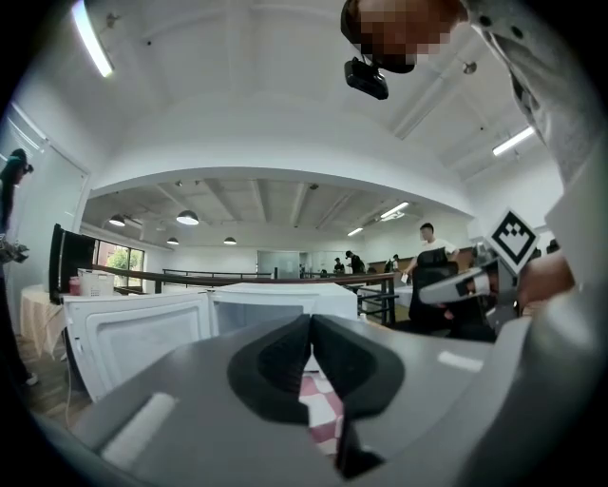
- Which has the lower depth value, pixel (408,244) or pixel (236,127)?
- Pixel (236,127), by the look of it.
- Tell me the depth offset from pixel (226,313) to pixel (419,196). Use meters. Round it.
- 1.4 metres.
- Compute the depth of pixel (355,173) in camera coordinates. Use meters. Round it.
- Somewhere near 1.7 metres.
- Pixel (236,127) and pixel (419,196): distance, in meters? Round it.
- Straight line: 2.8 metres.
